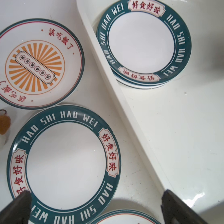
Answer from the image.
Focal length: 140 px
Left or right of the gripper: the green-lettered plate at [66, 166]?
To grasp the green-lettered plate at [66, 166], the jaws have to slide left.
In gripper-forward terms, how far away is the green-lettered plate at [66, 166] from the tips? Give it in meters.
Along the gripper's pointing direction, the green-lettered plate at [66, 166] lies ahead of the fingertips by 0.115 meters.
